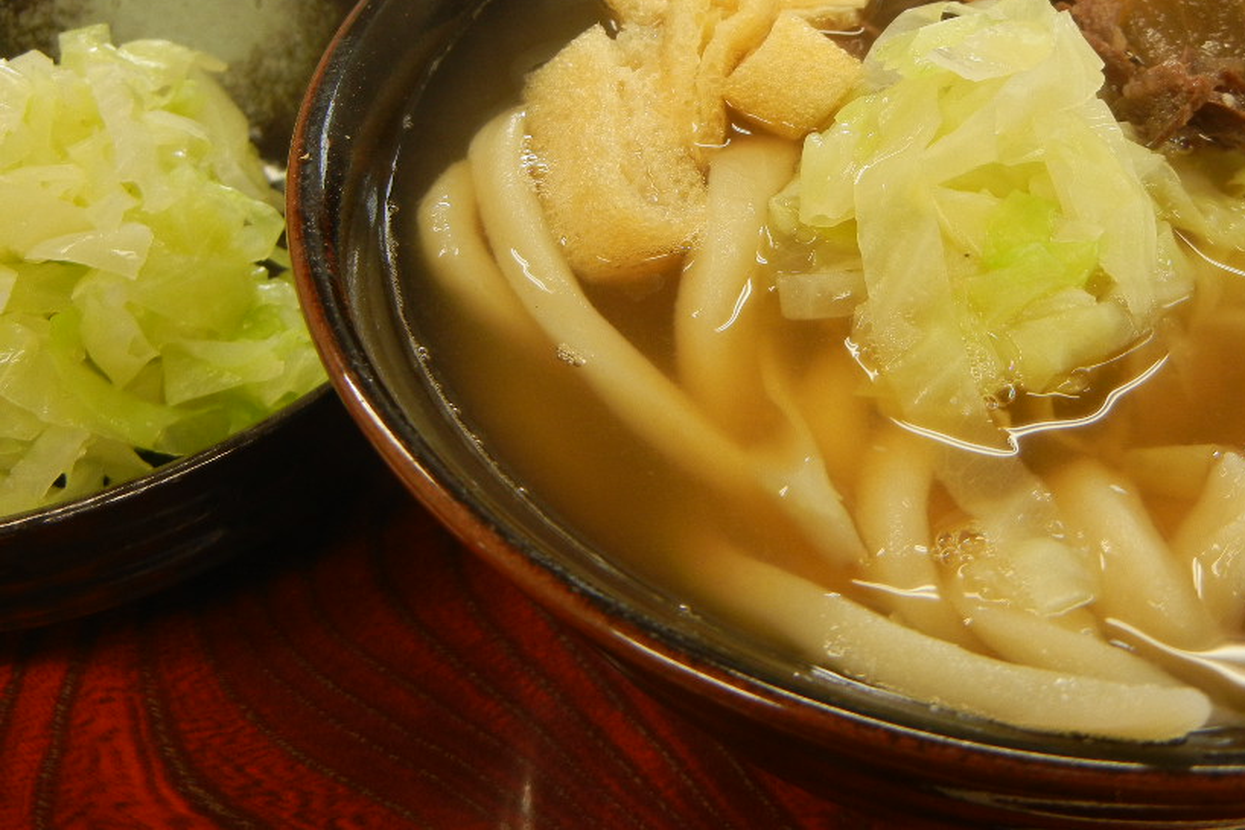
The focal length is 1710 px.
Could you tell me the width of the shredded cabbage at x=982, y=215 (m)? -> approx. 0.054 meters
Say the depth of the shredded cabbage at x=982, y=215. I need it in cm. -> approx. 21.6 centimeters
